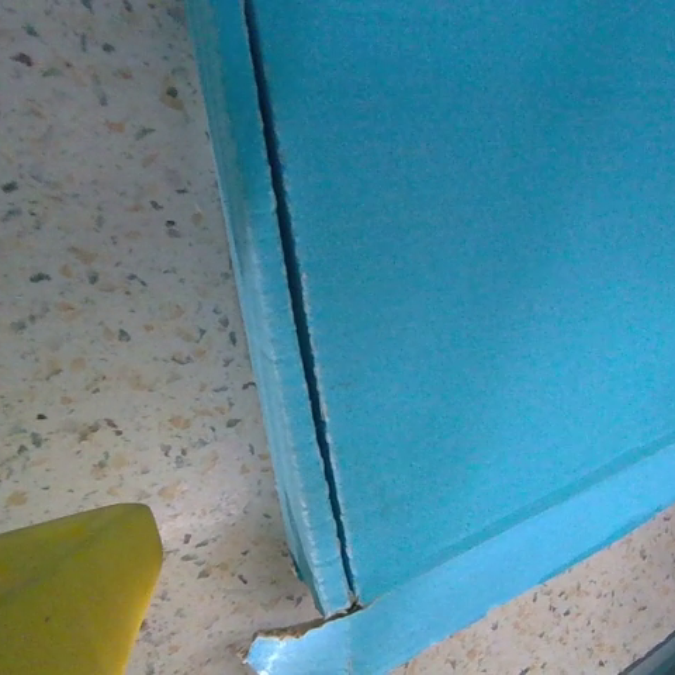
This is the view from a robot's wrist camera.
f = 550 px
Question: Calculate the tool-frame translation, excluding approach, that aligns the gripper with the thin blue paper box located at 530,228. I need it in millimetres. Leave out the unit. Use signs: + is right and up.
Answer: +22, +40

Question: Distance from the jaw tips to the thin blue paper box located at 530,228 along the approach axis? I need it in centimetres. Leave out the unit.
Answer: 5.0

